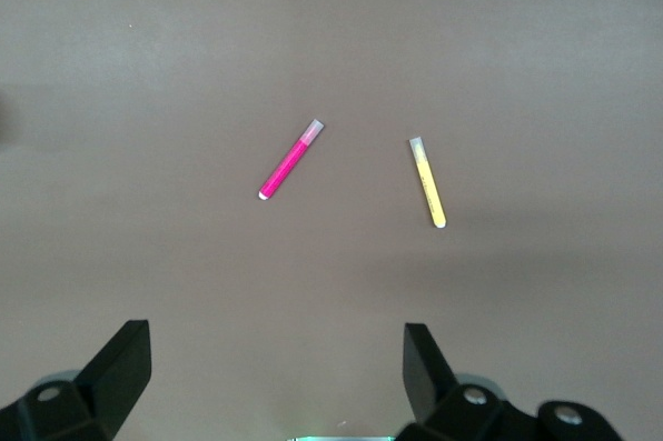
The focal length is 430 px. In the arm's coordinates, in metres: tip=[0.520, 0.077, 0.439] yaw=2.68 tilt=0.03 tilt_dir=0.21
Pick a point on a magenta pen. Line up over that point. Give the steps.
Magenta pen: pixel (315, 127)
Going straight down, the gripper lands at: (306, 176)
Gap right in the image ≈ 0.013 m
Gap up in the image ≈ 0.068 m
Image right, in the arm's axes = (cos(yaw), sin(yaw)) = (cos(2.68), sin(2.68)) = (-0.895, 0.445)
Image up, in the arm's axes = (-sin(yaw), cos(yaw)) = (-0.445, -0.895)
Move = gap right × image right + gap up × image up = 0.013 × (-0.895, 0.445) + 0.068 × (-0.445, -0.895) = (-0.042, -0.055) m
Goal = tip + move = (0.520, 0.077) + (-0.042, -0.055) = (0.478, 0.022) m
Distance to move = √((-0.042)² + (-0.055)²) = 0.069 m
Lined up before the move (within 0.02 m)? 0.069 ≥ 0.02, so no
